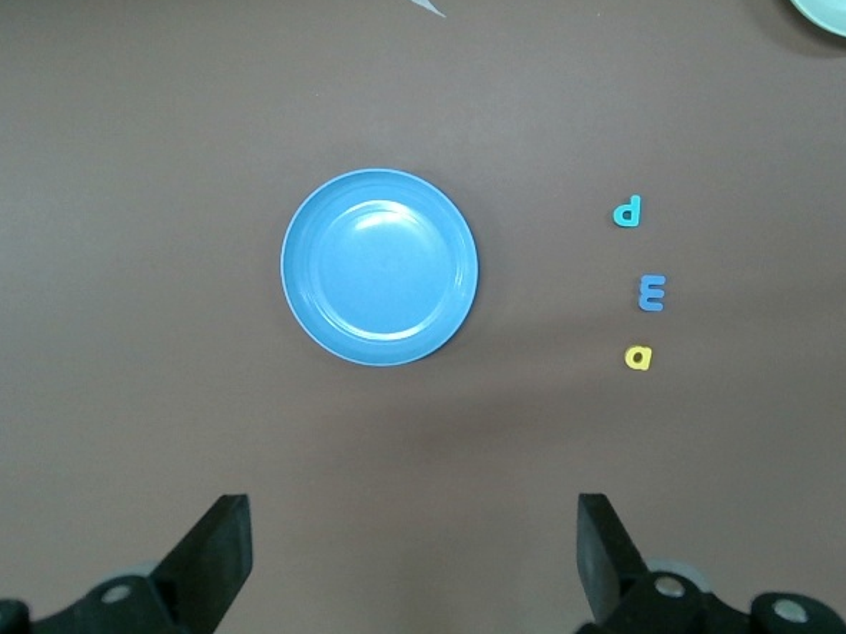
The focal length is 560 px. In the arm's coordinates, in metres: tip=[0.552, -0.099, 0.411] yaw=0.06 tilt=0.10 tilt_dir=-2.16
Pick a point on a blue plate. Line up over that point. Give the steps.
Blue plate: pixel (380, 268)
Where the gripper would land: (465, 292)
Error right in the image: about -0.088 m
Error up in the image: about 0.023 m
Image right, in the arm's axes = (cos(yaw), sin(yaw)) = (cos(0.06), sin(0.06)) = (0.998, 0.060)
Image up, in the arm's axes = (-sin(yaw), cos(yaw)) = (-0.060, 0.998)
Move = error right * image right + error up * image up = -0.088 * (0.998, 0.060) + 0.023 * (-0.060, 0.998) = (-0.089, 0.018) m
Goal = tip + move = (0.552, -0.099) + (-0.089, 0.018) = (0.463, -0.081) m
Distance to move = sqrt((-0.089)^2 + 0.018^2) = 0.091 m
Lined up before moving (within 0.02 m)? 0.091 >= 0.02, so no
